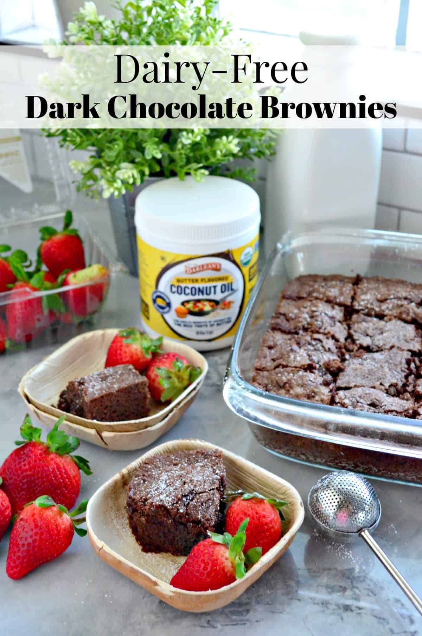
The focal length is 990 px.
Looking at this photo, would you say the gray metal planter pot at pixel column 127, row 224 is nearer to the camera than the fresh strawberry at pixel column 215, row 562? No.
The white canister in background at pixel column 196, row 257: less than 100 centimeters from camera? Yes.
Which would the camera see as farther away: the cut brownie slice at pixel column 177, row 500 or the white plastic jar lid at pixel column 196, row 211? white plastic jar lid
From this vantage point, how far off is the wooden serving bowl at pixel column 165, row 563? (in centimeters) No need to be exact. 63
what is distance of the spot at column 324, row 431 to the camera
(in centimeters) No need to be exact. 64
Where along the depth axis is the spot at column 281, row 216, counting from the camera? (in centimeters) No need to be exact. 85
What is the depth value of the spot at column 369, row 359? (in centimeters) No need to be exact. 71
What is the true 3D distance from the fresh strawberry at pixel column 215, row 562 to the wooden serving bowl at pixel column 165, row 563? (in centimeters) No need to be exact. 6
